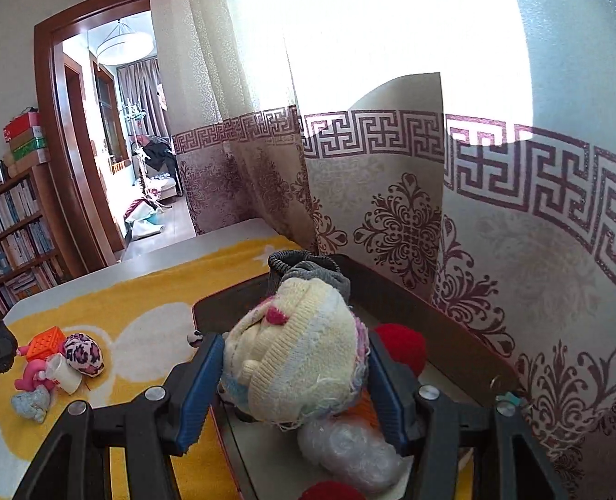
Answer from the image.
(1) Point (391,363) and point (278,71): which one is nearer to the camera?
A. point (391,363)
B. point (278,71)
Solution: A
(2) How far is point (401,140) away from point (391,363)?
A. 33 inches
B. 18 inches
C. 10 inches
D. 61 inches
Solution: C
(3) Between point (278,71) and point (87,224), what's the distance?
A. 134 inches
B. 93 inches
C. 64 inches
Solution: C
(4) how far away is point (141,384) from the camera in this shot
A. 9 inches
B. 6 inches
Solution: A
